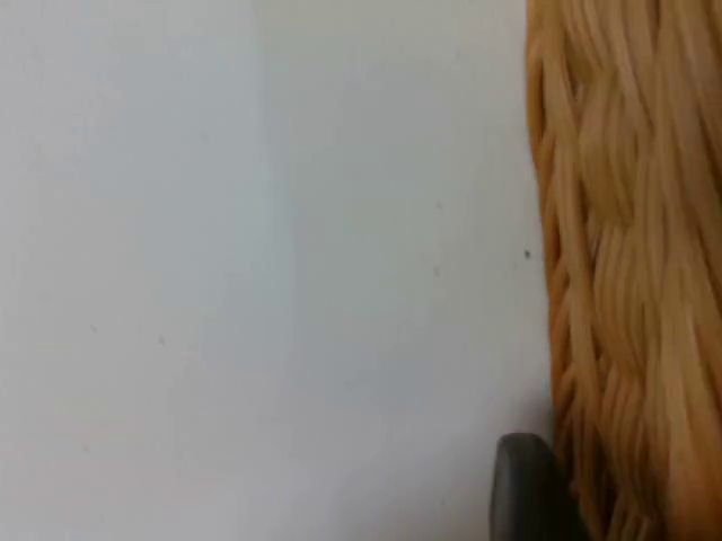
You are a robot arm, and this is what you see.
From the viewpoint of this photo, the spot at pixel (x=49, y=440) is 118 mm away.
From the lens, the spot at pixel (x=536, y=26) is about 129 mm away.
The basket located at (x=632, y=283) appears at a camera distance of 114 mm.
The spot at pixel (x=291, y=416) sits 132 mm from the camera.
The picture puts the spot at pixel (x=2, y=388) at a depth of 117 mm.
